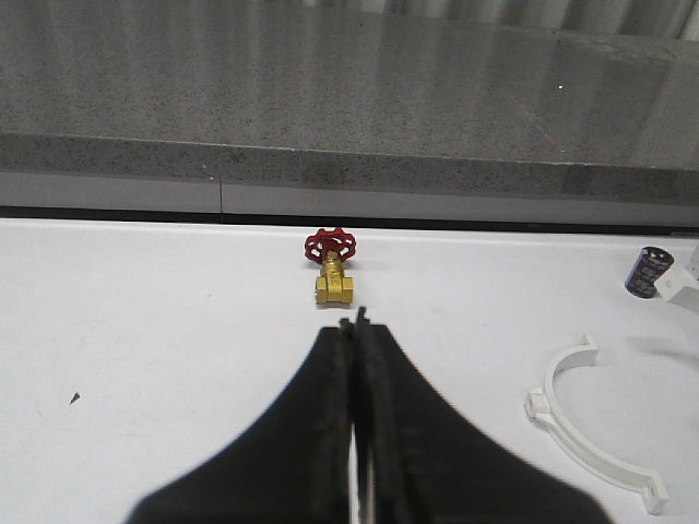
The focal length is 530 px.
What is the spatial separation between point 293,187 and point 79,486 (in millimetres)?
335

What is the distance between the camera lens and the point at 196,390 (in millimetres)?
410

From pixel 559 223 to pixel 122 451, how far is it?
20.36 inches

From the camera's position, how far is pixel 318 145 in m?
0.56

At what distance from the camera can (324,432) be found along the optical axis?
0.254 feet

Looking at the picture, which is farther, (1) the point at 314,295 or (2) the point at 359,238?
(2) the point at 359,238

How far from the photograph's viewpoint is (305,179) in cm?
56.6

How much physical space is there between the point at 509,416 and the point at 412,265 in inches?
7.58

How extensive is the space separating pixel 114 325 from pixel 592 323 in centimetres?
43.7

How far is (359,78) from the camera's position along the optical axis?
0.75m

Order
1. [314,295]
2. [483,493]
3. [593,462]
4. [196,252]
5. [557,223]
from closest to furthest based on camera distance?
1. [483,493]
2. [593,462]
3. [314,295]
4. [196,252]
5. [557,223]

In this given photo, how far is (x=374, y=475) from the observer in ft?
0.27

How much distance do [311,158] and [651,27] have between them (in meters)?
0.93

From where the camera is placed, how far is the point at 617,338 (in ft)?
1.65

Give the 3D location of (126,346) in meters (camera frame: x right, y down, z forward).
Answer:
(-0.182, 0.088, 0.438)

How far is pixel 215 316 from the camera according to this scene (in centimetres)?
47.6

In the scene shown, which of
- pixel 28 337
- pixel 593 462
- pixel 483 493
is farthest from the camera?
pixel 28 337

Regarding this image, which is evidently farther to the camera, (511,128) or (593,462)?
(511,128)

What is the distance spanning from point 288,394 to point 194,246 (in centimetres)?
49.1

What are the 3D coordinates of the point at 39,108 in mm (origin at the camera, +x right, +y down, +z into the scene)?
(-321, -133, 558)

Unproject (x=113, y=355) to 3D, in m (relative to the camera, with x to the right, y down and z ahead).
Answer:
(-0.189, 0.094, 0.429)

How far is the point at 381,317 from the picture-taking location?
497mm
